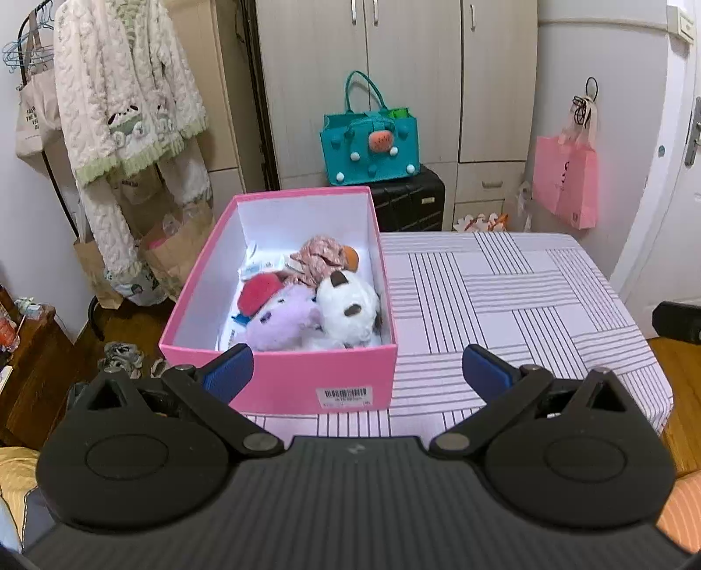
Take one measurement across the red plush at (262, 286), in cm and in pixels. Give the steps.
Real size ≈ 5.9 cm
Opposite edges: (239, 309), (275, 274)
Apparent size = sqrt((275 - 239)^2 + (309 - 274)^2) = 50 px
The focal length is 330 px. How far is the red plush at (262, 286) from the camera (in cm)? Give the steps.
Distance = focal length * real size / apparent size = 330 * 5.9 / 50 = 38.9 cm
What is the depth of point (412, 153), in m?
0.95
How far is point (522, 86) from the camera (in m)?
1.00
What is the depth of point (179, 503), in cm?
3.8
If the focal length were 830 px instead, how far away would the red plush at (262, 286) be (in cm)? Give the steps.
Distance = focal length * real size / apparent size = 830 * 5.9 / 50 = 97.9 cm
